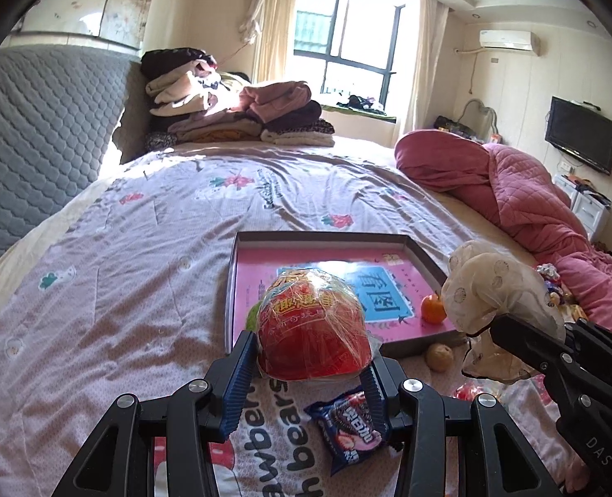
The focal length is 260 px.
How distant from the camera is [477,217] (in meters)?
0.727

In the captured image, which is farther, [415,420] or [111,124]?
[111,124]

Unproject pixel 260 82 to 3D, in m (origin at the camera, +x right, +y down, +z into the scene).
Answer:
(-0.454, -1.694, 2.163)

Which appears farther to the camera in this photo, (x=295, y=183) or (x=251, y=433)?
(x=295, y=183)

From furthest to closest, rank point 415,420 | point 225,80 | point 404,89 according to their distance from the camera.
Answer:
point 404,89 → point 225,80 → point 415,420

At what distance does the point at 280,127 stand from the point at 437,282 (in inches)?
42.58

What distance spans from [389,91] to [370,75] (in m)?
0.356

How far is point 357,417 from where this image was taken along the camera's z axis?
0.542ft

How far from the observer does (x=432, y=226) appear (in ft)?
1.870

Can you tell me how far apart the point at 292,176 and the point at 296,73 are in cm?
298.0

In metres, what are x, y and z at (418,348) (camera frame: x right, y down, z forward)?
(0.122, 0.106, 0.242)

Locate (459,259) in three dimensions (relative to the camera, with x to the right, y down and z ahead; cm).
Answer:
(8.8, 0.5, 12.8)

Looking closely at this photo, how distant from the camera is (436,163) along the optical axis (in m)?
0.832

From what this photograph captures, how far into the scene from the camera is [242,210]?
50.3 cm

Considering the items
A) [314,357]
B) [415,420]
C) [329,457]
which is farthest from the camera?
[329,457]

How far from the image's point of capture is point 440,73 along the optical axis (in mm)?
2325

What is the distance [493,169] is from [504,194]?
195 millimetres

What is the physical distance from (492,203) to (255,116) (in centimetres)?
110.4

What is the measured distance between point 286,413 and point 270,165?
716mm

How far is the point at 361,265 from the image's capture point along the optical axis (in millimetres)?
391

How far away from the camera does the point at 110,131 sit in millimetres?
726

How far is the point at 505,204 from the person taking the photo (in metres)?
0.598
